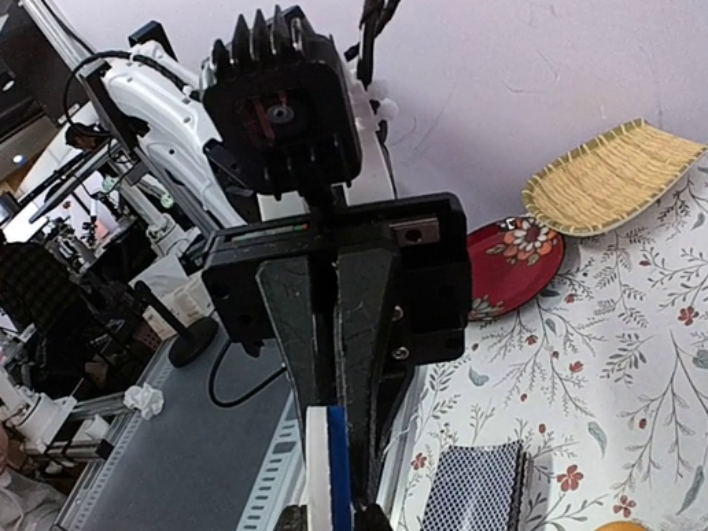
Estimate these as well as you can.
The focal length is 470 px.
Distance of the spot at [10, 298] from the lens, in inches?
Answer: 84.5 in
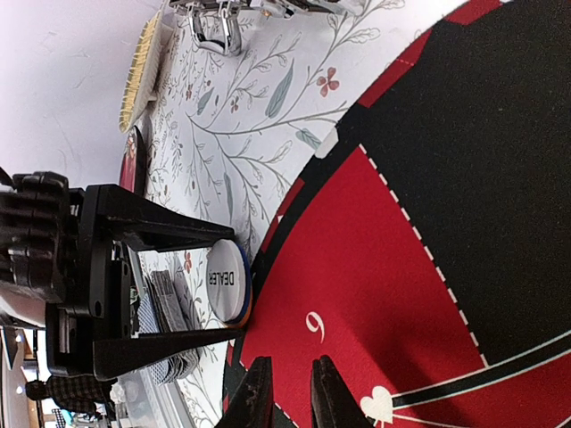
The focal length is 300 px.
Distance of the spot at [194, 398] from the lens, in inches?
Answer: 9.2 in
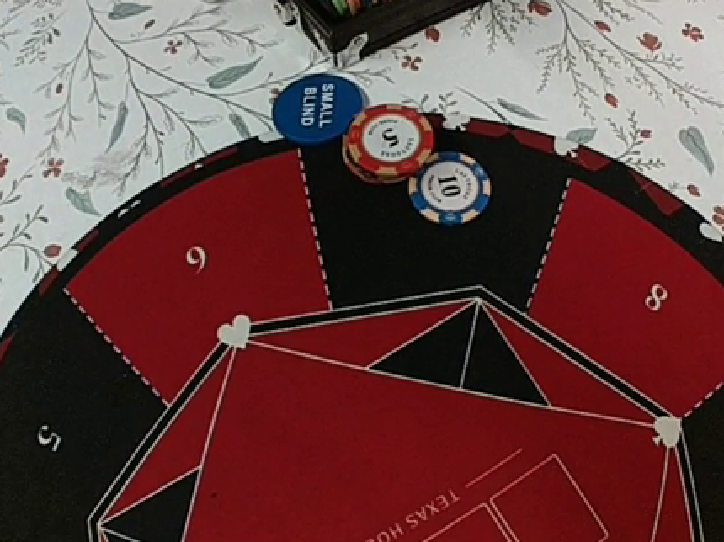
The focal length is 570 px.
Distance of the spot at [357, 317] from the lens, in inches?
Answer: 10.1 in
